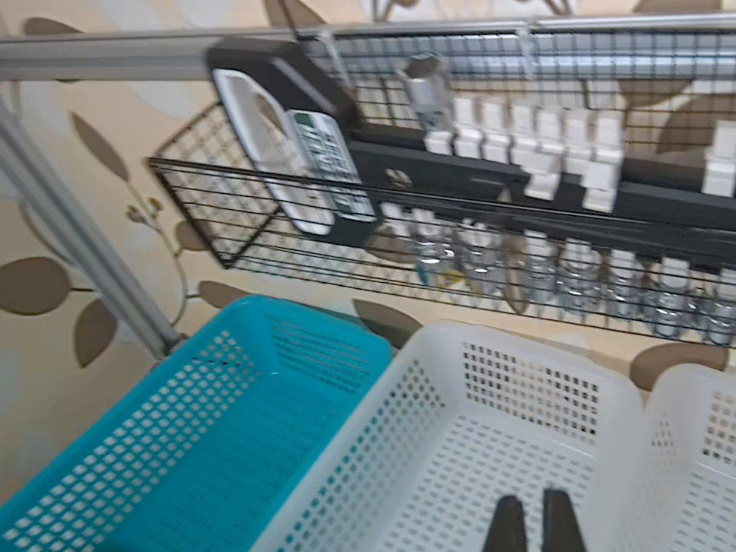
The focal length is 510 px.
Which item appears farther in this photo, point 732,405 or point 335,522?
point 335,522

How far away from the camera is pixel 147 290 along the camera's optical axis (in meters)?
0.875

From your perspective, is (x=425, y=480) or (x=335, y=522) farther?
(x=425, y=480)

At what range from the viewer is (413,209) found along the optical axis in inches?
11.49

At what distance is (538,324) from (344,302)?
0.245 m

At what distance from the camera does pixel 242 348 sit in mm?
751

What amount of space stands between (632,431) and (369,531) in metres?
0.280

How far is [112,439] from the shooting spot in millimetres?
666

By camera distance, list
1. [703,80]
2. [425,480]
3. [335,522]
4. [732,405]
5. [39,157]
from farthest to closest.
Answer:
[39,157], [425,480], [335,522], [732,405], [703,80]

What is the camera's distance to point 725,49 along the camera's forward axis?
24.8 centimetres

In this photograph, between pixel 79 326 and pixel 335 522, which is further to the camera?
pixel 79 326

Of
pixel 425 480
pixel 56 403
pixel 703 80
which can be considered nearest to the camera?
pixel 703 80

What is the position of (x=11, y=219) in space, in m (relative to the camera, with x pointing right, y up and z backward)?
(-0.404, 0.070, -0.777)

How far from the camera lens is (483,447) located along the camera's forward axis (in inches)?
22.56

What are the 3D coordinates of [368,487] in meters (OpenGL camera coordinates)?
(0.008, -0.196, -0.551)

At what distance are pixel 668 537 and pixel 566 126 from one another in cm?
41.7

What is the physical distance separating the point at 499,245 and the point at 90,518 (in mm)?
569

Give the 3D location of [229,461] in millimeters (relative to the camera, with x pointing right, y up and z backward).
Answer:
(-146, -200, -696)

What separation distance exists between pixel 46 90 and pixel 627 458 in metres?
0.688

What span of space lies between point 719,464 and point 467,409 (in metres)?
0.279

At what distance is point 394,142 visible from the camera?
0.266 m

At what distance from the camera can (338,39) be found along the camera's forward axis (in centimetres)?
39.1

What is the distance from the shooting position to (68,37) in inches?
22.67
